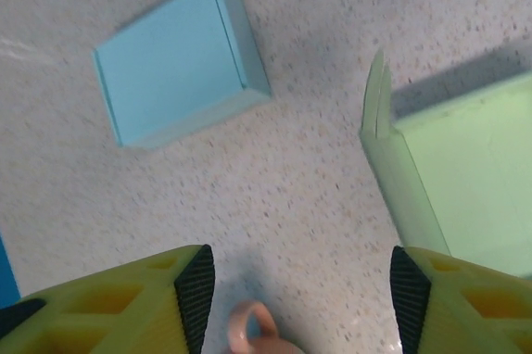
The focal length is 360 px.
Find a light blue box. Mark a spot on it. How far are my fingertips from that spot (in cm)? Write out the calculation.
Where the fingertips would meet: pixel (301, 263), depth ≈ 9.3 cm
Light blue box: pixel (180, 70), depth ≈ 31.1 cm
Forward = object depth − fingertip depth = 31.1 − 9.3 = 21.8 cm
Right of the fingertips ≈ -10.2 cm
Down from the fingertips ≈ -8.6 cm
Distance = √(forward² + right² + down²) = √(21.8² + (-10.2)² + (-8.6)²) = 25.6 cm
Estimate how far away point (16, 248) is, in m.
0.467
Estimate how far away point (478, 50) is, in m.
0.263
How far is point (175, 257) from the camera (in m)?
0.081
